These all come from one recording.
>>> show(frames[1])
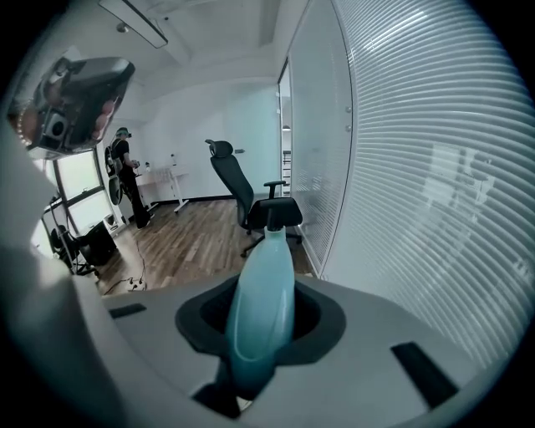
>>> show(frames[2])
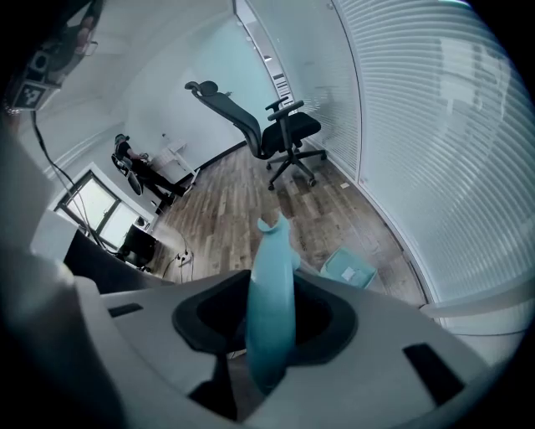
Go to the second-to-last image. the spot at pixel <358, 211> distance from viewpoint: 56 centimetres.
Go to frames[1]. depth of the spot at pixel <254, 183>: 270 centimetres.
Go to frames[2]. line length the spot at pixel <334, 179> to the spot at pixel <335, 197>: 21 centimetres.
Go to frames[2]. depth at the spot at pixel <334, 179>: 100 centimetres.
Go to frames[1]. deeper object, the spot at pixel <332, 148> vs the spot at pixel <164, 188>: The spot at pixel <164, 188>.
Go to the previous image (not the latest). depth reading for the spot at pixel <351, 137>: 52 centimetres.
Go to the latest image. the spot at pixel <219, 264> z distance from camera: 97 centimetres.
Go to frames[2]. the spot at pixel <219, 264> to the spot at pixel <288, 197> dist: 83 centimetres.
